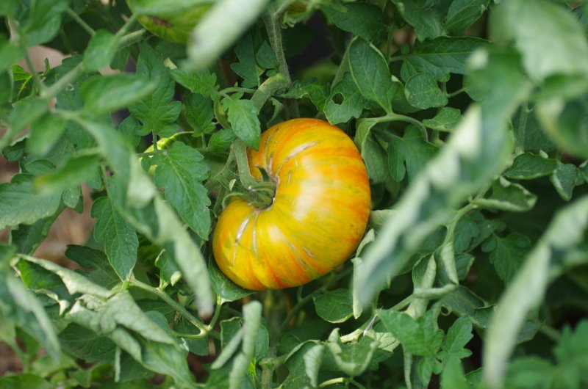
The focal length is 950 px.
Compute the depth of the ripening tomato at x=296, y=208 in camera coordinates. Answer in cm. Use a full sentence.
From the lens, the ripening tomato at x=296, y=208 is about 48.1 centimetres away.
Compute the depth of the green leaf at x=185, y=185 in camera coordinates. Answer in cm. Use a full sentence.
From the lens, the green leaf at x=185, y=185 is about 47.2 centimetres away.
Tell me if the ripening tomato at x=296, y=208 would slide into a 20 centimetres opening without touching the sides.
Yes.
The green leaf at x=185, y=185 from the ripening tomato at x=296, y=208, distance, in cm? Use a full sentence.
In the real scene, the green leaf at x=185, y=185 and the ripening tomato at x=296, y=208 are separated by 5.7 centimetres, point to point.
